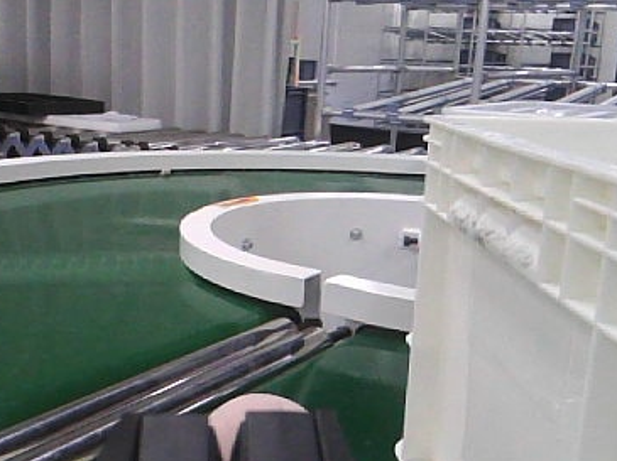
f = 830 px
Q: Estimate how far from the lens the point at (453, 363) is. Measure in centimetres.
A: 50.8
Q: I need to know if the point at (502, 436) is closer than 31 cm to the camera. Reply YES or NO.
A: NO
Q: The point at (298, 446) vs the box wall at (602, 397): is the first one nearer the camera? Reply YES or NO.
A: YES
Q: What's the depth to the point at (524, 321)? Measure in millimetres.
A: 390
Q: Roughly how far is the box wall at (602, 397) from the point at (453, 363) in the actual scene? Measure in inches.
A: 8.8
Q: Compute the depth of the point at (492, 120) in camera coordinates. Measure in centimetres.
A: 50.0
